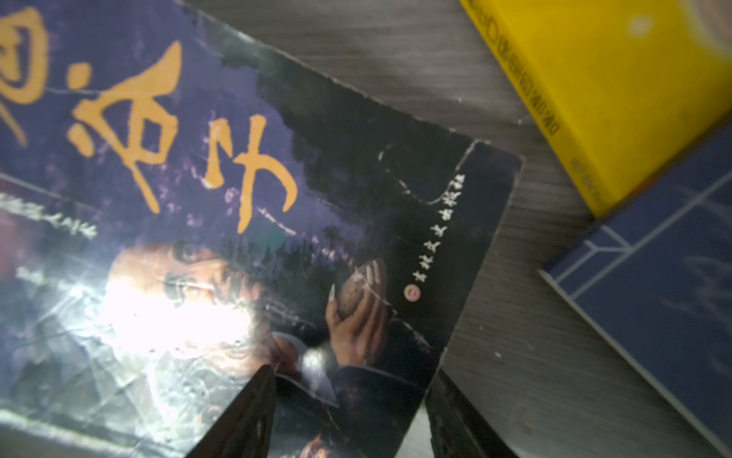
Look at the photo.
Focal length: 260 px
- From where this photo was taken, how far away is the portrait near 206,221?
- approximately 8.6 cm
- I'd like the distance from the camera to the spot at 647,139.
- approximately 7.6 cm
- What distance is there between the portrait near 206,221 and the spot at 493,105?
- approximately 11.4 cm
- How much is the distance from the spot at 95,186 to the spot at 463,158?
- approximately 12.0 cm
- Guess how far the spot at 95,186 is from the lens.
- approximately 8.4 cm
